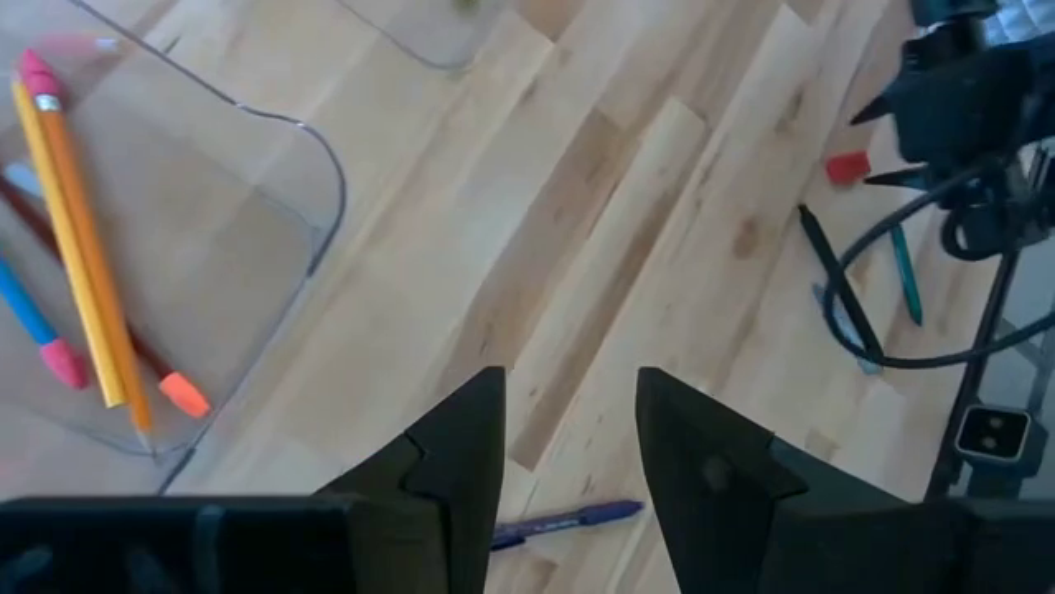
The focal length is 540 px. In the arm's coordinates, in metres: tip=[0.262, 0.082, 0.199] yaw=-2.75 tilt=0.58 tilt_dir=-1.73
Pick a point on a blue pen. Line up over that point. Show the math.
Blue pen: at (567, 520)
Where the gripper would land: (428, 382)
Error right in the image ≈ 0.088 m
Error up in the image ≈ -0.086 m
Image right, in the arm's axes = (cos(yaw), sin(yaw)) = (cos(-2.75), sin(-2.75)) = (-0.924, -0.382)
Image up, in the arm's axes = (-sin(yaw), cos(yaw)) = (0.382, -0.924)
Move = error right * image right + error up * image up = 0.088 * (-0.924, -0.382) + (-0.086) * (0.382, -0.924) = (-0.114, 0.046) m
New position = tip + move = (0.262, 0.082) + (-0.114, 0.046) = (0.148, 0.128) m
Length of the move = sqrt((-0.114)^2 + 0.046^2) = 0.123 m
Lined up before moving (within 0.02 m)? 0.123 >= 0.02, so no
